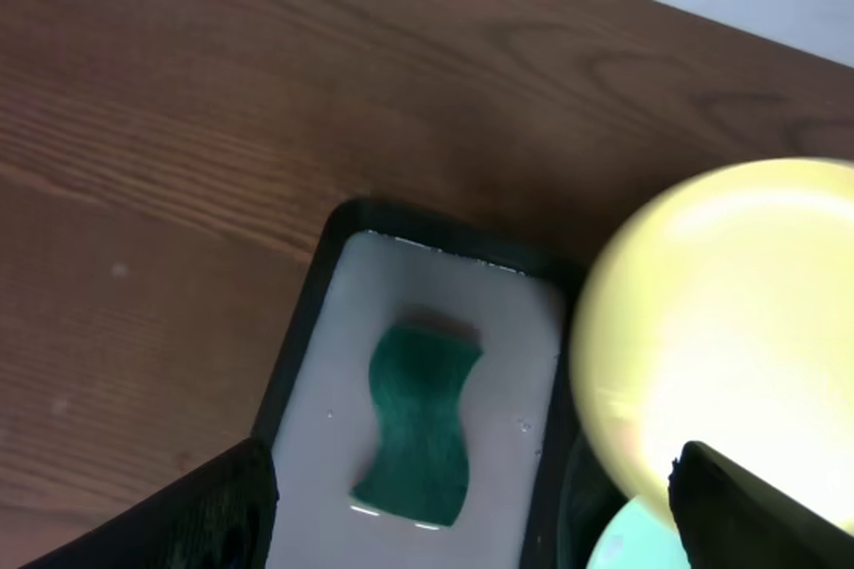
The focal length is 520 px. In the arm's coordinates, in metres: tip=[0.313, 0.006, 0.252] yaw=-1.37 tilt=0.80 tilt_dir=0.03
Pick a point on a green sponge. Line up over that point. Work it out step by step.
Green sponge: at (413, 487)
Where the gripper would land: (404, 459)
Offset right in the picture ~ 0.006 m
Offset up in the picture ~ -0.016 m
Picture right, in the arm's axes = (cos(yaw), sin(yaw)) = (cos(-1.37), sin(-1.37)) = (0.199, -0.980)
Picture up, in the arm's axes = (-sin(yaw), cos(yaw)) = (0.980, 0.199)
Move = offset right * picture right + offset up * picture up = 0.006 * (0.199, -0.980) + (-0.016) * (0.980, 0.199) = (-0.014, -0.009) m
Target = tip + move = (0.313, 0.006) + (-0.014, -0.009) = (0.299, -0.003) m
Length of the move = sqrt((-0.014)**2 + (-0.009)**2) = 0.017 m
Lined up before the move (within 0.02 m)? 0.017 < 0.02, so yes
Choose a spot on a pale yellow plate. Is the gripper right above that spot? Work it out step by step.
Pale yellow plate: at (775, 339)
Where the gripper would land: (404, 459)
Offset right in the picture ~ 0.164 m
Offset up in the picture ~ 0.055 m
Picture right, in the arm's axes = (cos(yaw), sin(yaw)) = (cos(-1.37), sin(-1.37)) = (0.199, -0.980)
Picture up, in the arm's axes = (-sin(yaw), cos(yaw)) = (0.980, 0.199)
Move = offset right * picture right + offset up * picture up = 0.164 * (0.199, -0.980) + 0.055 * (0.980, 0.199) = (0.087, -0.150) m
Target = tip + move = (0.313, 0.006) + (0.087, -0.150) = (0.400, -0.144) m
Length of the move = sqrt(0.087**2 + (-0.150)**2) = 0.173 m
Lined up (within 0.02 m)? 0.173 >= 0.02, so no
